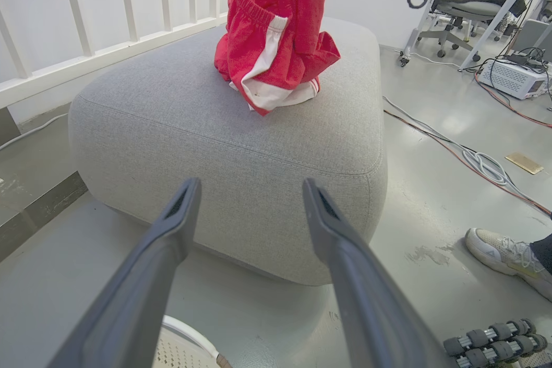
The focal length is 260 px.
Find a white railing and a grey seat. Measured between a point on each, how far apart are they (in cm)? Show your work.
White railing: pixel (13, 91), depth ≈ 54.2 cm
Grey seat: pixel (222, 132), depth ≈ 34.7 cm
Offset across the image ≈ 49.4 cm
Depth offset = 54.2 − 34.7 = 19.5 cm
Total distance = √(offset across the image² + depth offset²) = √(49.4² + 19.5²) = 53.1 cm
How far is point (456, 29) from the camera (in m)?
2.61
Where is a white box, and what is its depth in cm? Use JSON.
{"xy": [514, 78], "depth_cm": 163.6}
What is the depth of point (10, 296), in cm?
44.5
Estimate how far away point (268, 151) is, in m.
0.33
